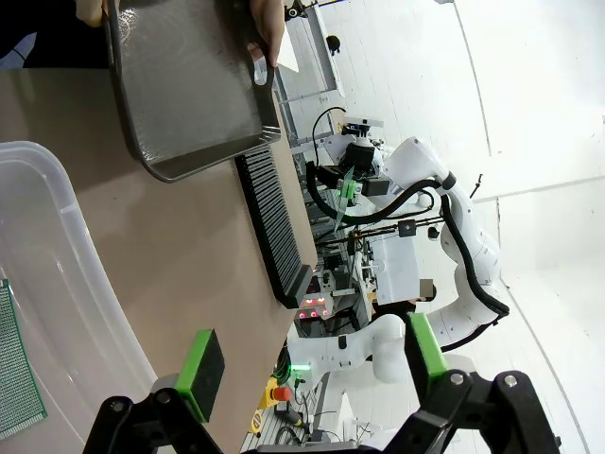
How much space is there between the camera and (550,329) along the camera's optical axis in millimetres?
3158

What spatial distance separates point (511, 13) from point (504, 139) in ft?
5.56

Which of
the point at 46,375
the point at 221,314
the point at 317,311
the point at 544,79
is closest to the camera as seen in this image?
the point at 46,375

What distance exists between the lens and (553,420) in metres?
2.19

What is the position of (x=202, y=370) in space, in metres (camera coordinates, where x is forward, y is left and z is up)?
(0.121, 0.038, -0.053)

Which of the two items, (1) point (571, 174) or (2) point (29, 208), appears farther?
(1) point (571, 174)

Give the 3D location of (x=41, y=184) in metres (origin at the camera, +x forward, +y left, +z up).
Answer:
(0.176, 0.170, 0.031)

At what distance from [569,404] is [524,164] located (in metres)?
2.97

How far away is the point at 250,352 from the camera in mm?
600

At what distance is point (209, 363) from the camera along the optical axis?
5.09 inches

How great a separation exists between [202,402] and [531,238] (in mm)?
5116

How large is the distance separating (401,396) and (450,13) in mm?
4433

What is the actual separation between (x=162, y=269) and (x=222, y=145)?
18.9 cm

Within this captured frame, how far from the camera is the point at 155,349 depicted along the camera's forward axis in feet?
1.21

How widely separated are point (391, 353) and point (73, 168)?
92.6cm

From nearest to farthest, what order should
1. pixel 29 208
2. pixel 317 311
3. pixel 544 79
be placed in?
1. pixel 29 208
2. pixel 317 311
3. pixel 544 79

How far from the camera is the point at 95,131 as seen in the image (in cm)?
32.6

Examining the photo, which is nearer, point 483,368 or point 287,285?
point 287,285

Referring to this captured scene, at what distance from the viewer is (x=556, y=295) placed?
3590 mm

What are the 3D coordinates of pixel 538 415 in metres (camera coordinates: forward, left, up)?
(0.073, -0.069, -0.054)

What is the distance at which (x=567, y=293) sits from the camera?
11.571ft

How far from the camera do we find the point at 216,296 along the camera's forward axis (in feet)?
1.73

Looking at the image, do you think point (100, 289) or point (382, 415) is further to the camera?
point (382, 415)
